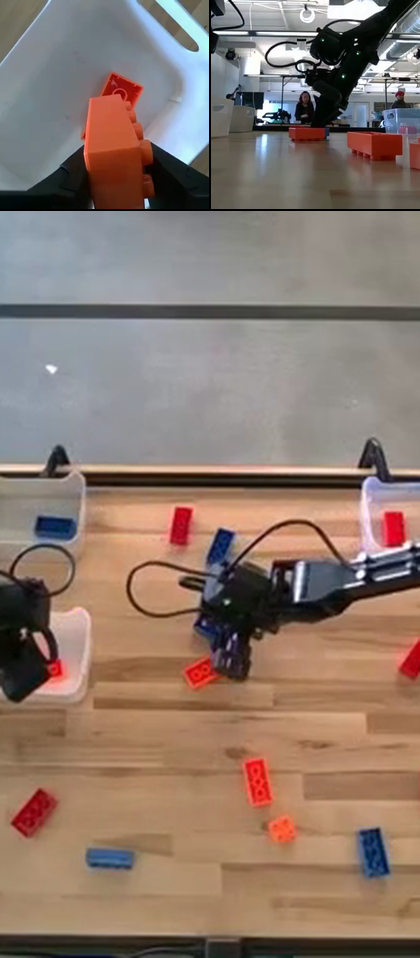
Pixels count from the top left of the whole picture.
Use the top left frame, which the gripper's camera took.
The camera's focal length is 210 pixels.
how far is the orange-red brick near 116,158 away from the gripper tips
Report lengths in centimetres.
Around 3.6 cm
